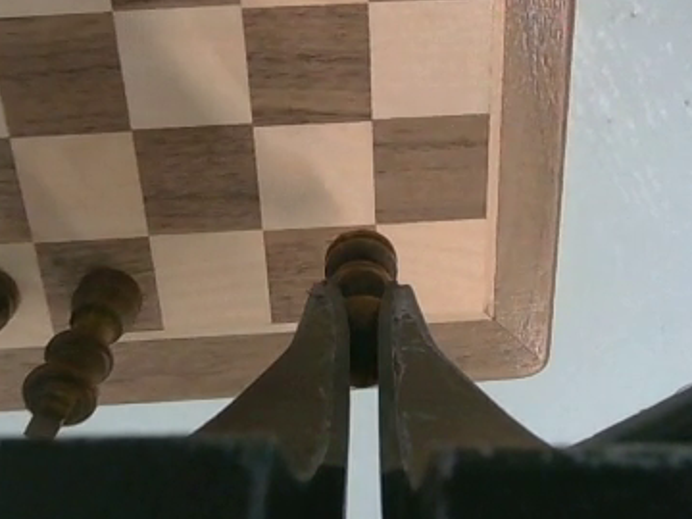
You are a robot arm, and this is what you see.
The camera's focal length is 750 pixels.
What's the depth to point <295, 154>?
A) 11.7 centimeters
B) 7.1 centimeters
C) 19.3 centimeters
C) 19.3 centimeters

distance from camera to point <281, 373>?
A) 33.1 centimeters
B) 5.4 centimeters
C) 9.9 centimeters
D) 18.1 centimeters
C) 9.9 centimeters

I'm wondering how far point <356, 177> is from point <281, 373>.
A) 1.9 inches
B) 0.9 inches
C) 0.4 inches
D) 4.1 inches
D) 4.1 inches

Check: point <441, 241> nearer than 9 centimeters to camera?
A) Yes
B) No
B) No

